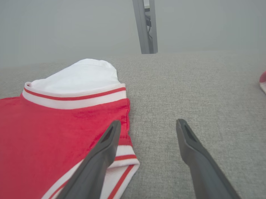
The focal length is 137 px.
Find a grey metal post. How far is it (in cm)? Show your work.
Pixel: (143, 27)
Opposite edges: (136, 27), (156, 26)
Size in the image = sqrt((156 - 136)^2 + (27 - 26)^2) = 20 px
Physical size: about 7.1 cm
Depth = focal length * physical size / size in the image = 137 * 7.1 / 20 = 48.6 cm
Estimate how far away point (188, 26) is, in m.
0.477
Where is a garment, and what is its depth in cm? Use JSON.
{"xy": [37, 125], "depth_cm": 15.3}
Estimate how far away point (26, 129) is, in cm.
15.3
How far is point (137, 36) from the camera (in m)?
0.530
